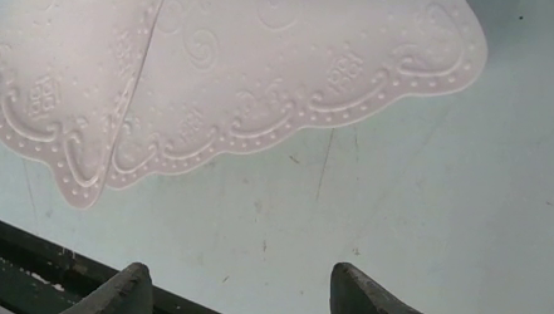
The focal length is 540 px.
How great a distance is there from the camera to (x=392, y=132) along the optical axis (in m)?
0.291

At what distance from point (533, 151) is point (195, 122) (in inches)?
7.33

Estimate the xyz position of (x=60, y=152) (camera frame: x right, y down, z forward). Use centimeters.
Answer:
(-8.3, -0.2, 20.3)

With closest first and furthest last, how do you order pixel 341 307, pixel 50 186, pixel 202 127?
pixel 341 307
pixel 202 127
pixel 50 186

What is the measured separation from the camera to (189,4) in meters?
0.335

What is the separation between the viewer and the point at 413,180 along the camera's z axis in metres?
0.288

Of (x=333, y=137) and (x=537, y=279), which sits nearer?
(x=537, y=279)

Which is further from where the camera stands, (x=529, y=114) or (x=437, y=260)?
(x=437, y=260)

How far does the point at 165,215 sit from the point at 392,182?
15.9 centimetres

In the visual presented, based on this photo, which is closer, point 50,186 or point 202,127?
point 202,127

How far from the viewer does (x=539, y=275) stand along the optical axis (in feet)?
0.872

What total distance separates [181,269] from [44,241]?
145mm

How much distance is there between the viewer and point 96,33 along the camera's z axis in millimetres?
199

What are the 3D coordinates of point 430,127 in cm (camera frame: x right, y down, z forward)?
(7.7, -1.4, 28.2)

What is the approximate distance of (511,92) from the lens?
264mm

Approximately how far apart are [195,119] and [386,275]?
0.480ft

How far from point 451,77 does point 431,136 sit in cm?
3.6

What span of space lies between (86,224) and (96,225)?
1.0 centimetres

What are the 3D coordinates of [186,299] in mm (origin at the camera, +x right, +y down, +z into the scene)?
(-64, 100, 369)

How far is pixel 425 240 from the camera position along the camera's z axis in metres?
0.289

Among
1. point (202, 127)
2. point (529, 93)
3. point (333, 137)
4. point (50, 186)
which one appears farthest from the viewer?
point (50, 186)

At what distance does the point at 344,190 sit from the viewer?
0.306 m

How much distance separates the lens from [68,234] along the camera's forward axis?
16.32 inches
